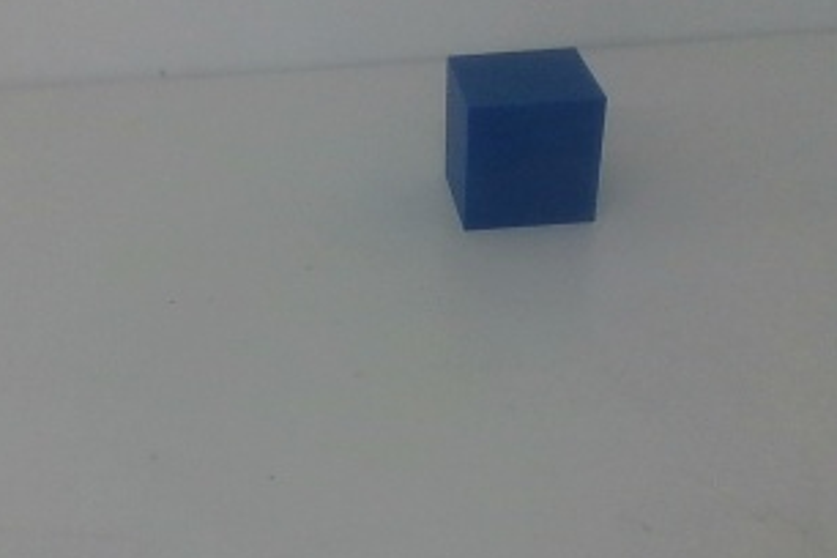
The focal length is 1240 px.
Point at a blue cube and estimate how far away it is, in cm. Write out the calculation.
Location: (526, 140)
Edge pixels: (526, 53), (526, 225)
Size in pixels = 225 - 53 = 172 px
Physical size ≈ 6.4 cm
Depth = focal length × physical size / size in pixels = 1240 × 6.4 / 172 = 46.1 cm
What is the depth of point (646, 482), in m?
0.351
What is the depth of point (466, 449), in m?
0.367
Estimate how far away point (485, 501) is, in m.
0.348
